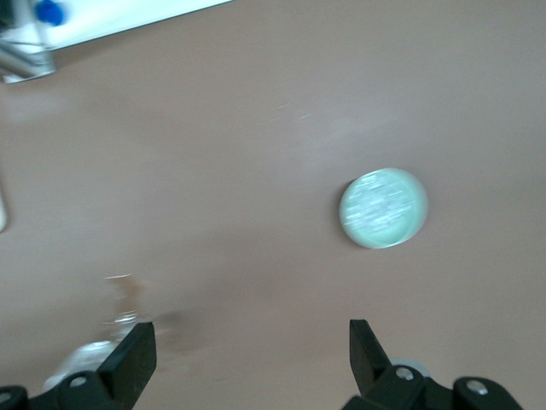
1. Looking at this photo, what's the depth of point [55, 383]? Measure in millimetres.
~614 mm
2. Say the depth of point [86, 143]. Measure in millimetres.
~623 mm
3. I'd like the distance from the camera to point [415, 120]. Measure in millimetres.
~614 mm
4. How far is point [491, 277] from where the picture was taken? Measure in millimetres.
~633 mm
